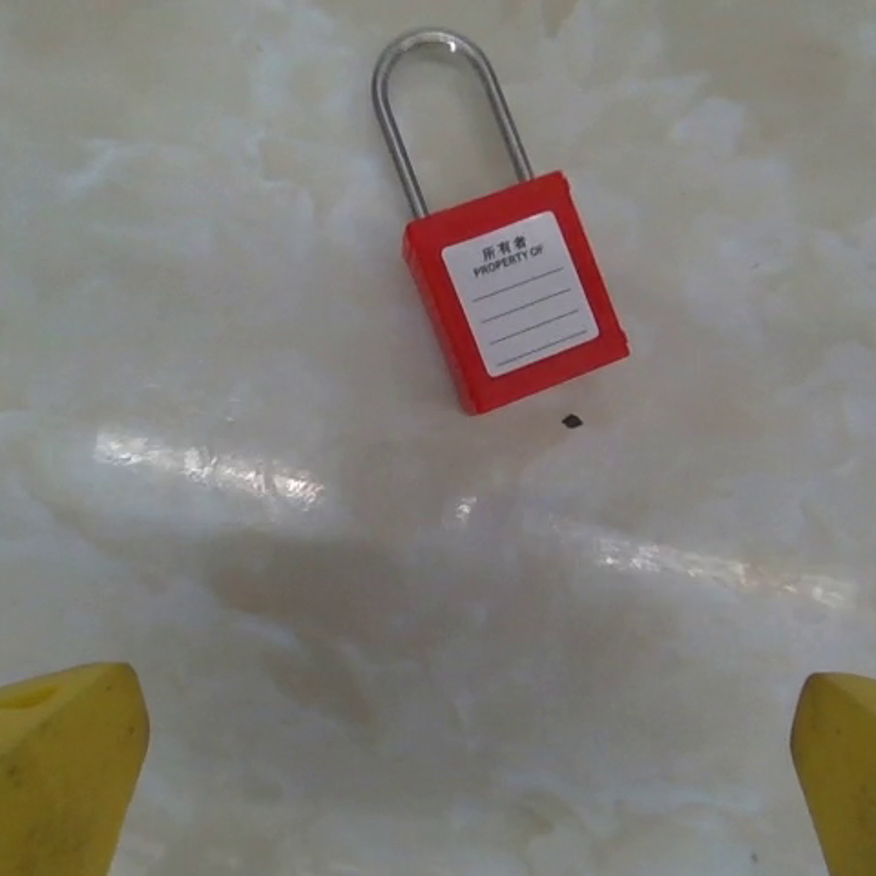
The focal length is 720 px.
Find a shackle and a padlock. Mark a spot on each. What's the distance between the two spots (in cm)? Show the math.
Shackle: at (422, 37), depth ≈ 17.5 cm
Padlock: at (502, 265), depth ≈ 15.9 cm
Gap across the image ≈ 6.3 cm
Depth gap = 17.5 - 15.9 = 1.6 cm
Straight-line distance = √(gap across the image² + depth gap²) = √(6.3² + 1.6²) = 6.5 cm
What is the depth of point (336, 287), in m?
0.175
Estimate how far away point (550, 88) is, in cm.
18.1
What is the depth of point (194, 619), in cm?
17.1
